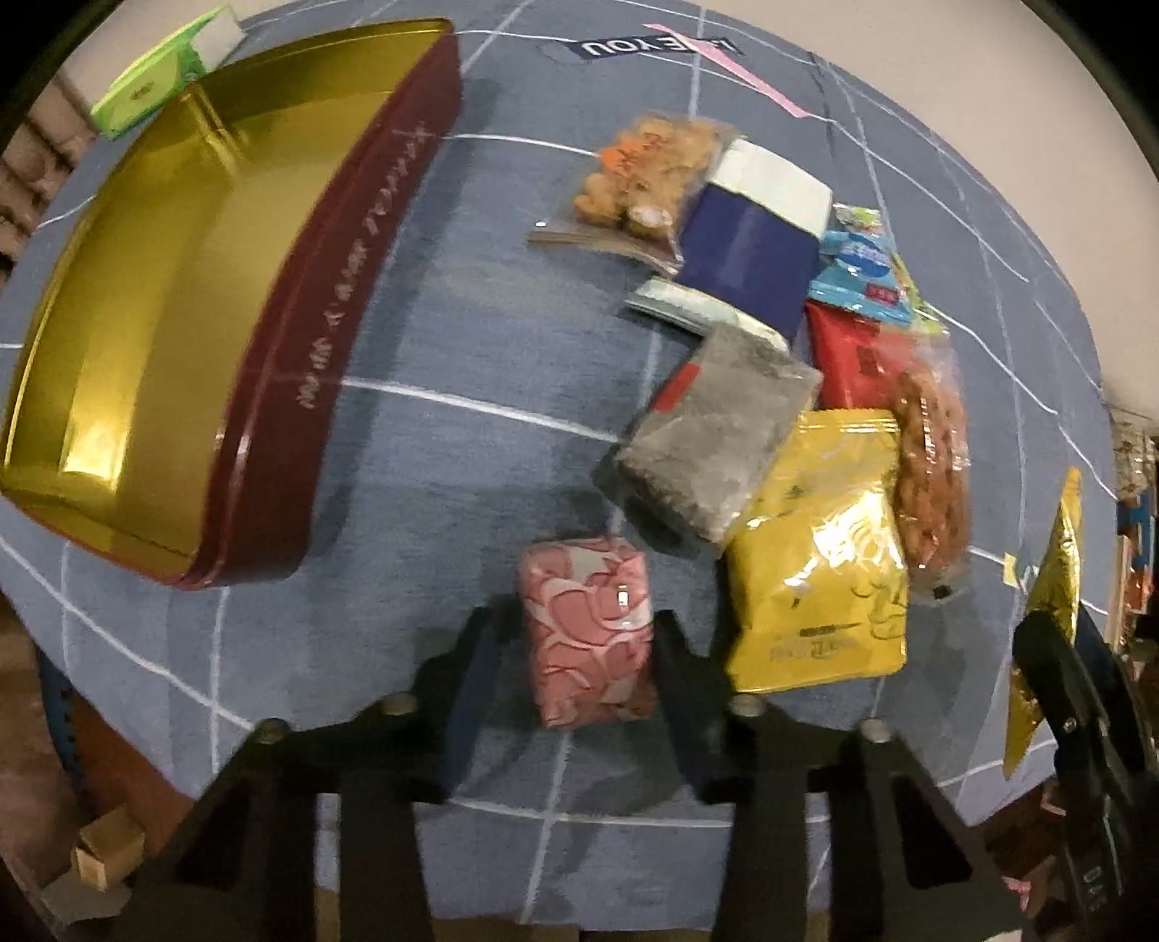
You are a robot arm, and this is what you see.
Which side of the image would the pink pack near (585, 590) move toward on its way to the yellow foil packet near (818, 587), the left or the right?
A: right B: left
=> A: right
Does the pink pack near (585, 590) have a width below 7 centimeters?
A: No B: Yes
=> B: Yes
